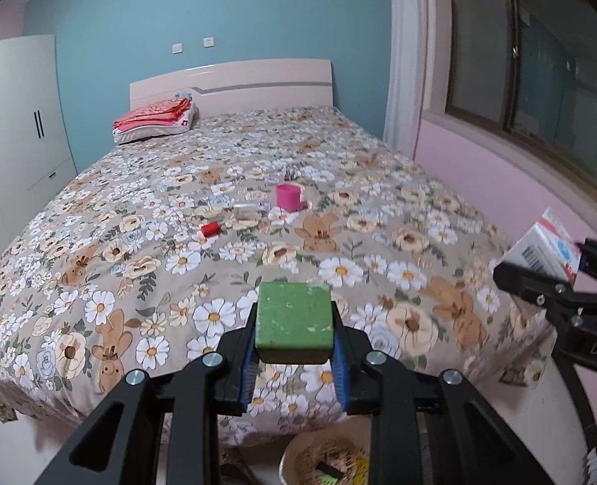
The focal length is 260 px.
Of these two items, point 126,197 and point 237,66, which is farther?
point 237,66

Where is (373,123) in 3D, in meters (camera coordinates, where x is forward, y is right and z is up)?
(2.168, 0.706, 1.126)

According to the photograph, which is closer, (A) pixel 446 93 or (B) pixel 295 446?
(B) pixel 295 446

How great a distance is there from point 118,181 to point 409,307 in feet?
3.920

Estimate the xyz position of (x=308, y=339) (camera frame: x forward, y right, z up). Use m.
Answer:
(0.089, 0.004, -0.035)

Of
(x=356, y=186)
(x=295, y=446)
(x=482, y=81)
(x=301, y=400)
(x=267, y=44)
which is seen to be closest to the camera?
(x=301, y=400)

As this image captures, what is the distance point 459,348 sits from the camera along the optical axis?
334mm

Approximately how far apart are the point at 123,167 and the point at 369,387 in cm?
148.1

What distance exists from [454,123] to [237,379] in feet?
6.275

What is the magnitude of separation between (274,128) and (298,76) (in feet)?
2.700

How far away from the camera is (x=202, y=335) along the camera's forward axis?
353 mm

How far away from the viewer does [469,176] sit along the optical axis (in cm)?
134.2

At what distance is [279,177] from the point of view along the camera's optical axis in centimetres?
81.5

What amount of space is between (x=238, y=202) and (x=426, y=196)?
560mm

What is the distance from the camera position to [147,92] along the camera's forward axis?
1651 mm

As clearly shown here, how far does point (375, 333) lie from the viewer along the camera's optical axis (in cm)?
34.8

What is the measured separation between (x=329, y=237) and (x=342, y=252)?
0.060m

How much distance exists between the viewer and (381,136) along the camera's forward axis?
7.348 ft

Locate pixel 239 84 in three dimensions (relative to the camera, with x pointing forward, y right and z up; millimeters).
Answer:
(1795, -482, 1312)

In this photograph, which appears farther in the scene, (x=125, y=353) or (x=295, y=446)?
(x=295, y=446)

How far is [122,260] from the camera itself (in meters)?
0.486

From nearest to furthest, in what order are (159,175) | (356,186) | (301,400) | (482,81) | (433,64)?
(301,400)
(356,186)
(159,175)
(482,81)
(433,64)

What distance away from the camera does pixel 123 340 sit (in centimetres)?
32.7
